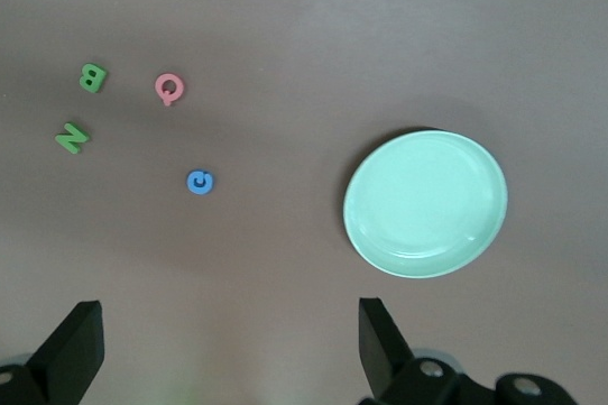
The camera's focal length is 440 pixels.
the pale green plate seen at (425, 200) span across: 0.199 m
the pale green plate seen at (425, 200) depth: 0.553 m
